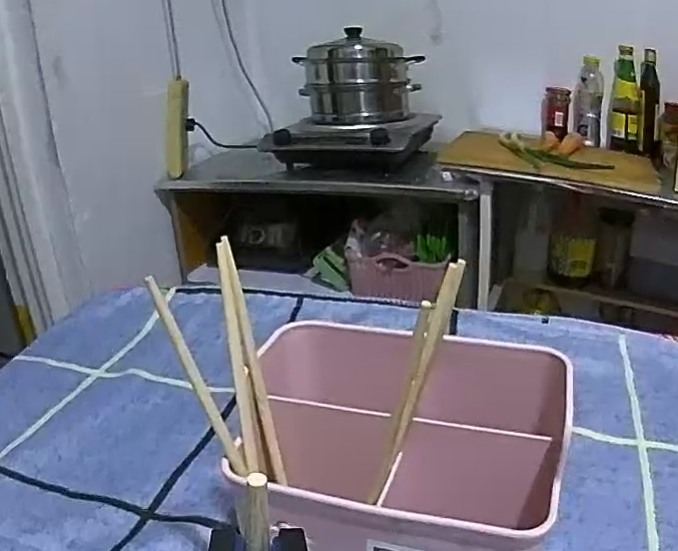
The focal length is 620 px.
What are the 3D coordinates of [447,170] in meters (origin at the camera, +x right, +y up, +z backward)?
(0.212, 0.207, -1.184)

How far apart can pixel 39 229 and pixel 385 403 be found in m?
1.104

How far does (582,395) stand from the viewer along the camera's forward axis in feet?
1.590

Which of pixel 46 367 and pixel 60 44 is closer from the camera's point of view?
pixel 46 367

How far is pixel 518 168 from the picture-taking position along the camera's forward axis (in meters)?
1.127

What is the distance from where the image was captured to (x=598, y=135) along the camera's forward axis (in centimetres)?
141.8

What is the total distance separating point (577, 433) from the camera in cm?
44.0

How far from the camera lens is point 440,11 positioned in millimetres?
1507

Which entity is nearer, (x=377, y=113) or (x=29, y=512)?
(x=29, y=512)

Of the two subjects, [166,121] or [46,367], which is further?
[166,121]

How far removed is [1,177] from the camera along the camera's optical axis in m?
1.183

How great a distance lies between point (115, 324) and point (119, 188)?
2.485 feet

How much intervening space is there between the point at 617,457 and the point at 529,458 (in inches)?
8.04

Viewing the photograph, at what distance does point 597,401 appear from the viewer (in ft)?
1.566

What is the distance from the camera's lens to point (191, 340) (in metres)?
0.598

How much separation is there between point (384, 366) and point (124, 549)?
201 mm

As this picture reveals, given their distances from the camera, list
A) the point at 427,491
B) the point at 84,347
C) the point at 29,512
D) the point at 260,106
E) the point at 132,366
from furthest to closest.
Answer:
the point at 260,106
the point at 84,347
the point at 132,366
the point at 29,512
the point at 427,491

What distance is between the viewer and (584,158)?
1.213m

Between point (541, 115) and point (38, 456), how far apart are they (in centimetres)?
142.7

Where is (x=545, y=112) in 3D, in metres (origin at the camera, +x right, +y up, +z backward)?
(0.527, 0.427, -1.477)

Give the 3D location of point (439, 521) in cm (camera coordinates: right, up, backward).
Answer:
(4.1, -9.4, -22.5)

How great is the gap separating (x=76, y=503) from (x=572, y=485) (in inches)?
13.75

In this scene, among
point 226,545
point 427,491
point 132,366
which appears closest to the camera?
point 226,545
